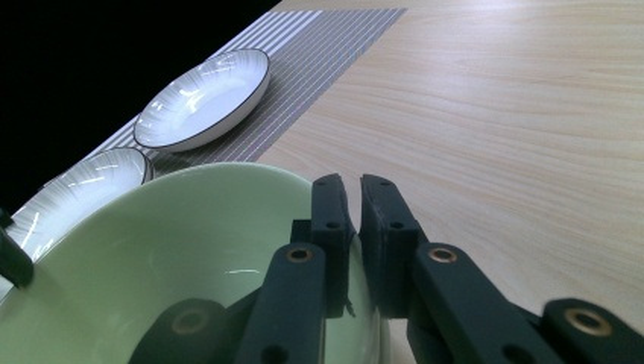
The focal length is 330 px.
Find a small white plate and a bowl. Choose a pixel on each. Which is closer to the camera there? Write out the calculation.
Small white plate: pixel (211, 97), depth ≈ 44.3 cm
Bowl: pixel (179, 243), depth ≈ 17.8 cm
Compare the depths: 17.8 < 44.3
Closer: bowl
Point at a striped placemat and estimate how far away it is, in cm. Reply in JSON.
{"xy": [313, 41], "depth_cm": 44.2}
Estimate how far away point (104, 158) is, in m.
0.357
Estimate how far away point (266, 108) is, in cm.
37.2
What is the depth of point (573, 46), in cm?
26.1
